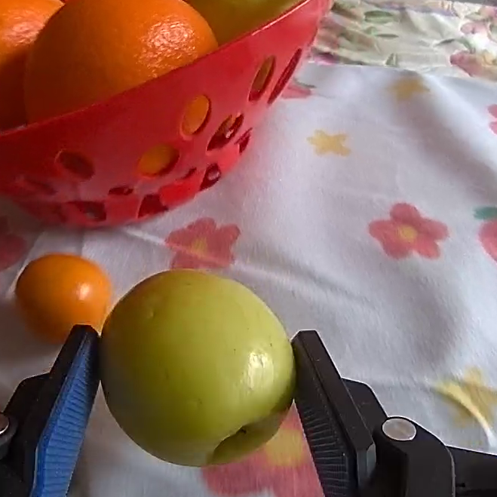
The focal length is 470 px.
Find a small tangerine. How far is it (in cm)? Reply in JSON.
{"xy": [62, 292], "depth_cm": 16.1}
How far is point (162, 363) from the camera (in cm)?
9.5
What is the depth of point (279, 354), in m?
0.101
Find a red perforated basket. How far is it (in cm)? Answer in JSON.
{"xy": [130, 138], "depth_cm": 14.2}
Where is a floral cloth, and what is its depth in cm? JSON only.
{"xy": [470, 184], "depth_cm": 20.5}
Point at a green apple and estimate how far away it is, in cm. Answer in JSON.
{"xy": [200, 365], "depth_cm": 9.4}
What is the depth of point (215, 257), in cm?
20.1
